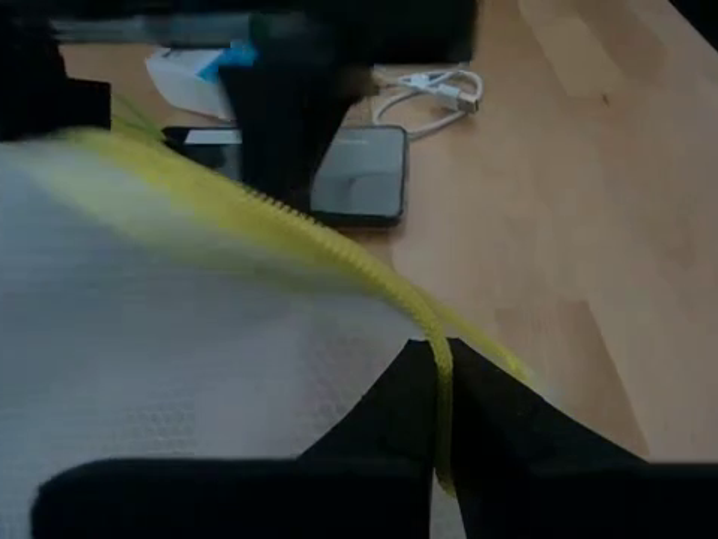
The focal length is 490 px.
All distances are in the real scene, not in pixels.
How long would a straight line from the point at (688, 337) to the point at (425, 131) be?
Approx. 18.4 centimeters.

For this image, determine the depth of the point at (670, 199).
Approx. 25.0 centimeters.

ok so the point at (516, 132) and the point at (205, 418), which one is further away from the camera in this shot
The point at (516, 132).

Give me the depth of the point at (298, 129).
Approx. 14.0 centimeters.

Along the viewing direction, how far away is the point at (575, 321)?
Approx. 21.2 centimeters.

What distance separates the point at (425, 131) from the camera?
Approx. 30.1 centimeters.

Tell me how far into the scene the point at (688, 337) sits, measured from the camera.
Approx. 20.2 centimeters.

